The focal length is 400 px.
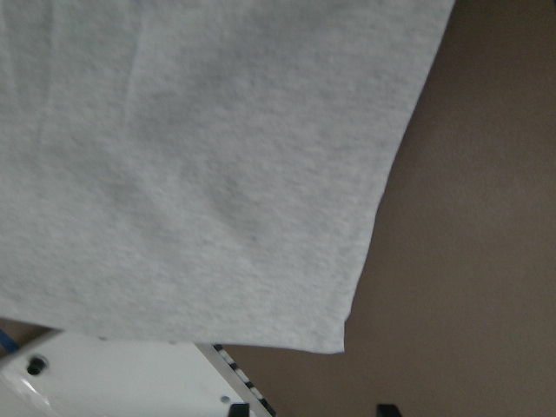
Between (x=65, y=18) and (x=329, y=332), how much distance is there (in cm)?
23.3

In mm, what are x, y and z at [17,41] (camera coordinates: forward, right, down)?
(202, -132, -84)

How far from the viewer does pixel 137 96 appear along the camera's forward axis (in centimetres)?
21.2

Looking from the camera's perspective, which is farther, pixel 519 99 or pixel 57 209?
pixel 57 209

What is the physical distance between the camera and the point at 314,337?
26.6cm

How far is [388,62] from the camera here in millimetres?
203

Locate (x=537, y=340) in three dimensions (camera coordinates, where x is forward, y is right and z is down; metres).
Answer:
(0.273, 0.176, 0.091)

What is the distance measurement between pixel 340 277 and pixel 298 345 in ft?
0.193

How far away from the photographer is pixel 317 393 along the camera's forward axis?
0.296 metres

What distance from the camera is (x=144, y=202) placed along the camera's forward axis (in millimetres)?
235

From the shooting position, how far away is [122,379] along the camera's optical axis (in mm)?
295

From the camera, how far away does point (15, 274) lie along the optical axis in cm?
25.4

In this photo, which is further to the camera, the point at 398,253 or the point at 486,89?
the point at 398,253

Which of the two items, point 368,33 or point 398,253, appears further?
point 398,253

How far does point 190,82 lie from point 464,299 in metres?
0.215

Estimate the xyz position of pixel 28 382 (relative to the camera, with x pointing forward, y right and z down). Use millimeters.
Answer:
(298, -187, 131)

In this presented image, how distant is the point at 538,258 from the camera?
0.249 metres

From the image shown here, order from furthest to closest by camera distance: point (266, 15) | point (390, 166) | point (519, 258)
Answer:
point (519, 258), point (390, 166), point (266, 15)

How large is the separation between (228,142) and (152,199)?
0.188 feet

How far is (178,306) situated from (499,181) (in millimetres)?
209

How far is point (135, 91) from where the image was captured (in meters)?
0.211

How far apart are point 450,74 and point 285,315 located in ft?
0.564

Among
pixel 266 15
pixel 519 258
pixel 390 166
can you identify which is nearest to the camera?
pixel 266 15
